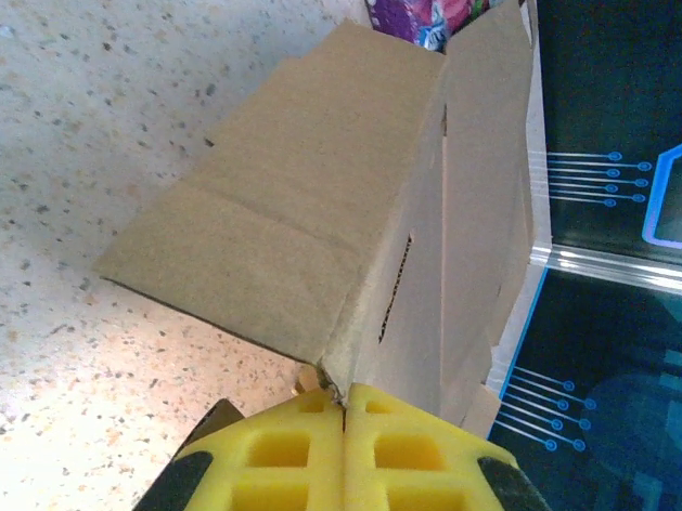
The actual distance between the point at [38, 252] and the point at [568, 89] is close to 0.646m.
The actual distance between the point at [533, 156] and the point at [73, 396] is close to 0.603m.
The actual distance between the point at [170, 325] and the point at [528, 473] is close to 0.739m.
